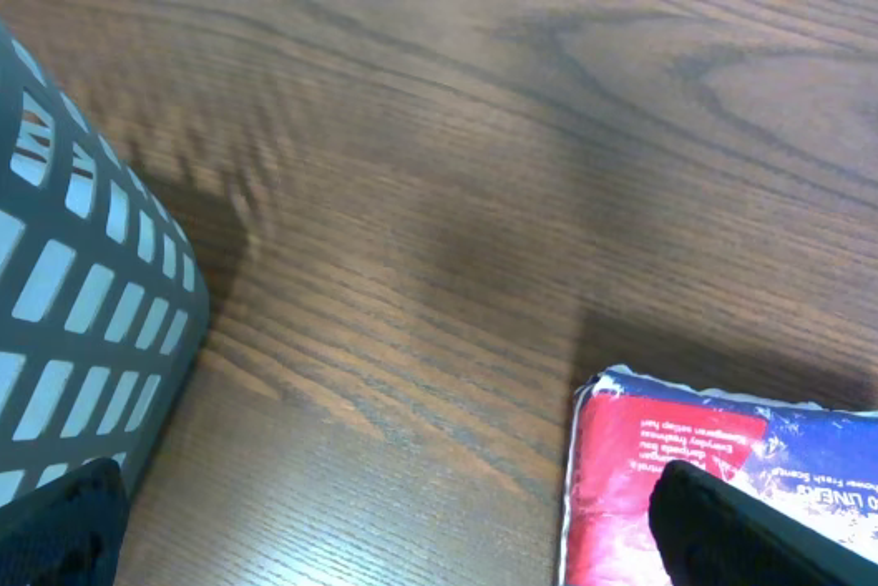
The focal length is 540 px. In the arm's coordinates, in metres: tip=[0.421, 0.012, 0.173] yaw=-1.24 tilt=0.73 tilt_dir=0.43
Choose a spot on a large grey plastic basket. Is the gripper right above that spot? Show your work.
Large grey plastic basket: pixel (30, 289)
Going straight down, the gripper lands at: (414, 464)
Offset right in the picture ≈ -0.103 m
Offset up in the picture ≈ 0.049 m
Picture right, in the arm's axes = (cos(yaw), sin(yaw)) = (cos(-1.24), sin(-1.24)) = (0.325, -0.946)
Picture up, in the arm's axes = (-sin(yaw), cos(yaw)) = (0.946, 0.325)
Move = offset right × picture right + offset up × picture up = -0.103 × (0.325, -0.946) + 0.049 × (0.946, 0.325) = (0.013, 0.113) m
Target = tip + move = (0.421, 0.012) + (0.013, 0.113) = (0.434, 0.125) m
Distance to move = √(0.013² + 0.113²) = 0.114 m
Lined up (within 0.02 m)? 0.114 ≥ 0.02, so no
